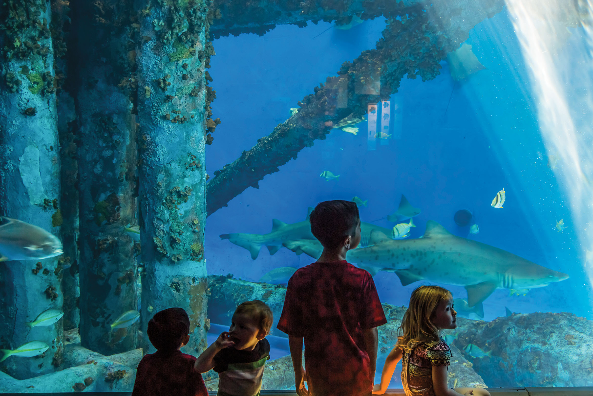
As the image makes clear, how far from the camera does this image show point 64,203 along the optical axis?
4.05 metres

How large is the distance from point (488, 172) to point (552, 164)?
14.9 meters

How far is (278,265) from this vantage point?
73.9 ft

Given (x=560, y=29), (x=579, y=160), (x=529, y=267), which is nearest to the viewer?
(x=529, y=267)

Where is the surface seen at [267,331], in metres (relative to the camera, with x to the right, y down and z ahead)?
(-0.12, 0.56, 1.39)

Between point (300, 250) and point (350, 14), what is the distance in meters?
4.26

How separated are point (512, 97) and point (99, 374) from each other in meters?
23.0

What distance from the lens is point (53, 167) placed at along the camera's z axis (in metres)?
3.52

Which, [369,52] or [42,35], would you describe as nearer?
[42,35]

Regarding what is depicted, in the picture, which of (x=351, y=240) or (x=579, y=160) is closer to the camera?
(x=351, y=240)

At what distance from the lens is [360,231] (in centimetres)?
140

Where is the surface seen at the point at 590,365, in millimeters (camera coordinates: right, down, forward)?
(3882, 2210, 4336)

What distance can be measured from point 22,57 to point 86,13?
1.01m

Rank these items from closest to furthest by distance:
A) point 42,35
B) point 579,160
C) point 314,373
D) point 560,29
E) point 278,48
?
point 314,373, point 42,35, point 560,29, point 579,160, point 278,48

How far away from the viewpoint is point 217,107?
2680 centimetres

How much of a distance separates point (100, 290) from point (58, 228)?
87cm

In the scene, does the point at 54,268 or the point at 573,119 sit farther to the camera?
the point at 573,119

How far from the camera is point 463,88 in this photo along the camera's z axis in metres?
20.8

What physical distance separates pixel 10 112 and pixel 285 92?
23.6 m

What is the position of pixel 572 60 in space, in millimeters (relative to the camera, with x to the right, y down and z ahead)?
(8695, -4330, 10328)

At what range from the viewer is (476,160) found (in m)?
21.8

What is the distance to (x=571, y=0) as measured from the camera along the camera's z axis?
6.15 metres

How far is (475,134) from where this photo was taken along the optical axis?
870 inches
